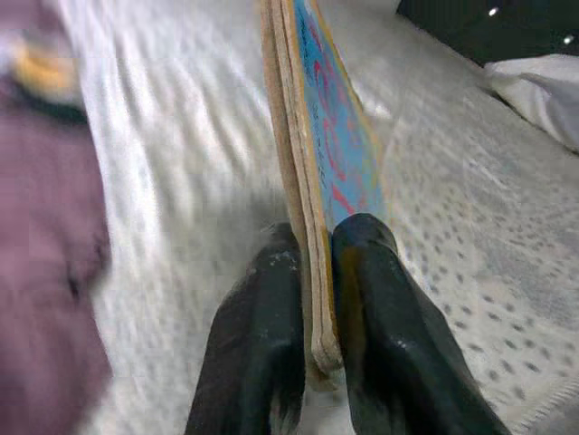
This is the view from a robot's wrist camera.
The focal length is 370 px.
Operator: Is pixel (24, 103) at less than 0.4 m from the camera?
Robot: yes
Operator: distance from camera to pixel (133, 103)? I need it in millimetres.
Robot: 289 mm
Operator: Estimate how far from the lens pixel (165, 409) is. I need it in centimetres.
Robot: 13.9 cm
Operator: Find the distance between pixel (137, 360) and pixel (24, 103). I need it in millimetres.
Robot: 170 mm
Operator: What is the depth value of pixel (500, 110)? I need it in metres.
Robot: 0.725 m
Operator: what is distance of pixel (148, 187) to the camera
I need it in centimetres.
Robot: 22.6 cm
